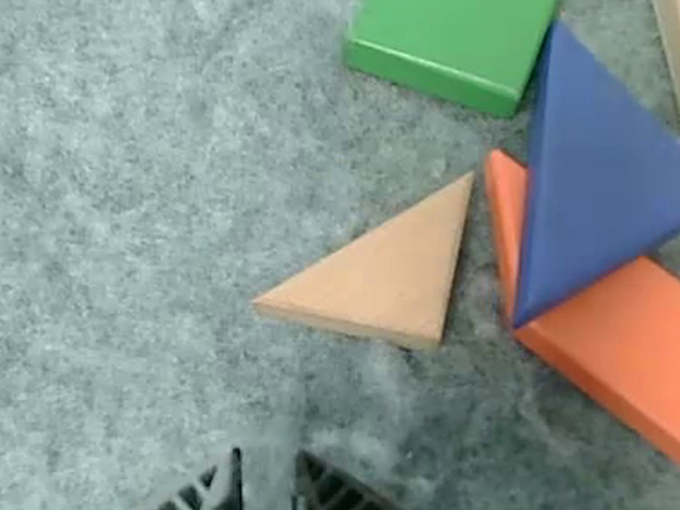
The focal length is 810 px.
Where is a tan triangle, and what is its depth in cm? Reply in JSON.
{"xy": [379, 271], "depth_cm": 14.8}
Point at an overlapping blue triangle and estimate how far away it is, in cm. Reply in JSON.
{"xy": [596, 175], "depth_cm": 14.4}
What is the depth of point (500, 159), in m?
0.153
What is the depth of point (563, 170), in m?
0.144
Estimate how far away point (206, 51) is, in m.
0.172
